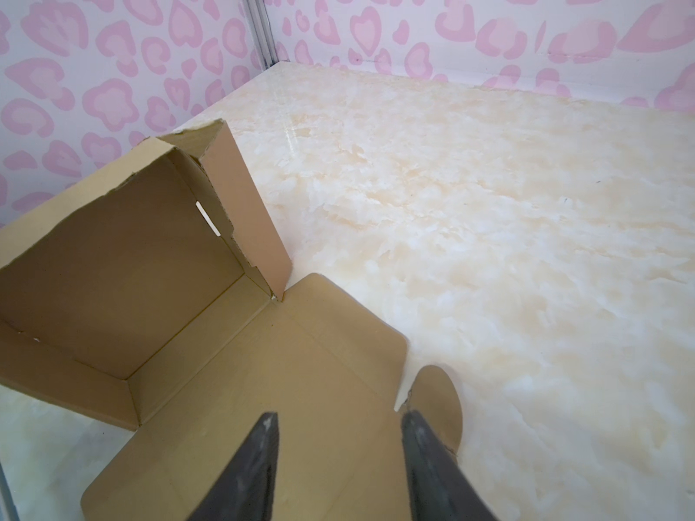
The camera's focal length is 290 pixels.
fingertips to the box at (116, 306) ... 9 inches.
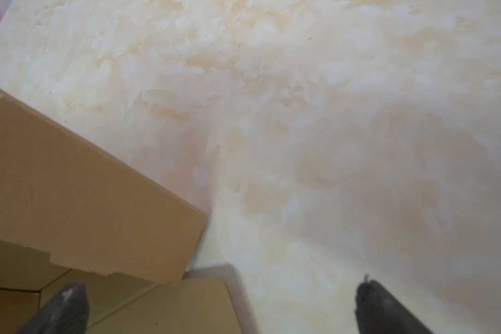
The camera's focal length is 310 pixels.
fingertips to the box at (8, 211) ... 4 inches.
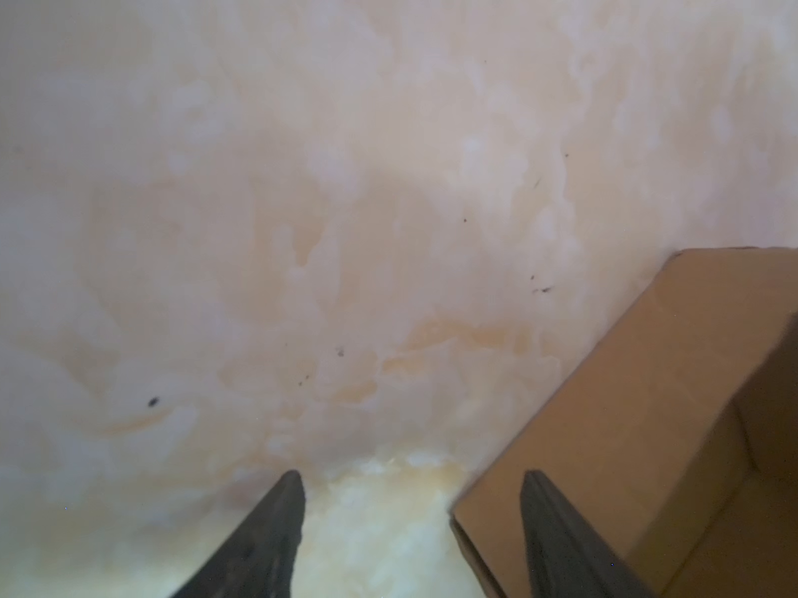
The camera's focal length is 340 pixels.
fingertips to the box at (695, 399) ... 4 inches.
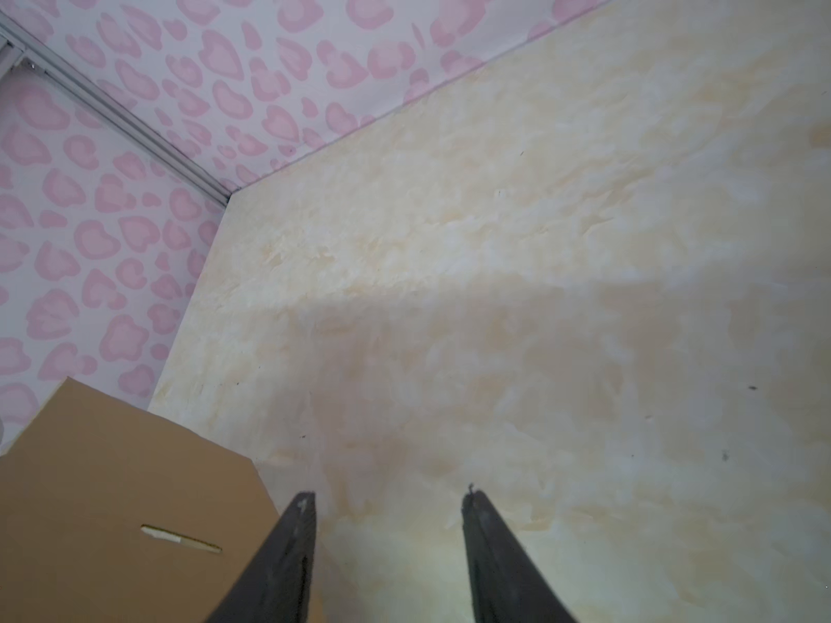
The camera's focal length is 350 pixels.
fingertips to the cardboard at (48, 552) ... 6 inches.
